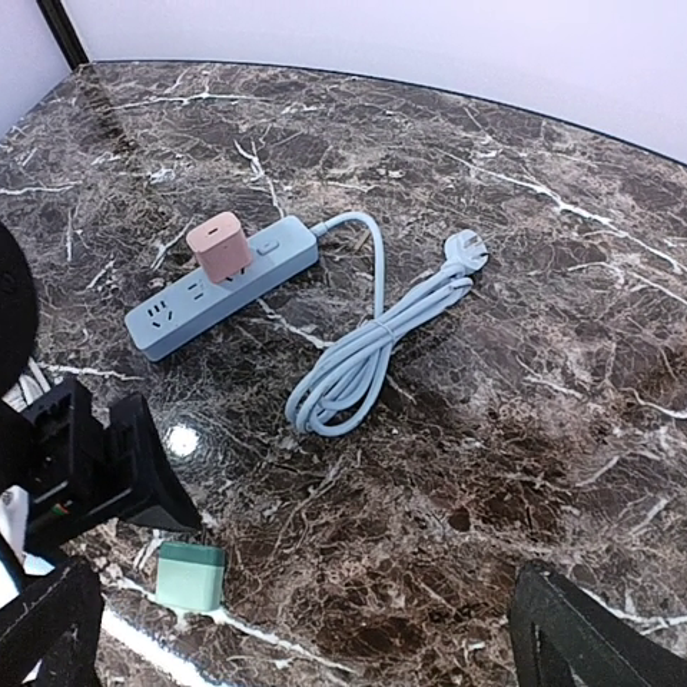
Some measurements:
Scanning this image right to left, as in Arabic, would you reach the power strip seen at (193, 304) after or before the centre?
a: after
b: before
a

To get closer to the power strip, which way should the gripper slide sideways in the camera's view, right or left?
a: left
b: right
a

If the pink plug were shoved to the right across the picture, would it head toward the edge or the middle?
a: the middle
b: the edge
a

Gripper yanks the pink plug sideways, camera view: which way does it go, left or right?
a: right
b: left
a

